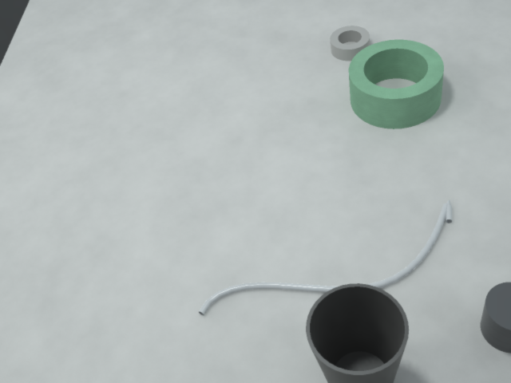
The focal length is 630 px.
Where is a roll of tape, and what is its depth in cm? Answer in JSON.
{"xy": [395, 66], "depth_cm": 80.6}
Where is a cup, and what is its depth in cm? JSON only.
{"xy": [358, 334], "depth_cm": 56.0}
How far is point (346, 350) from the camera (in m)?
0.573
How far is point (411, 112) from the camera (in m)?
0.742
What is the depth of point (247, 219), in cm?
70.5
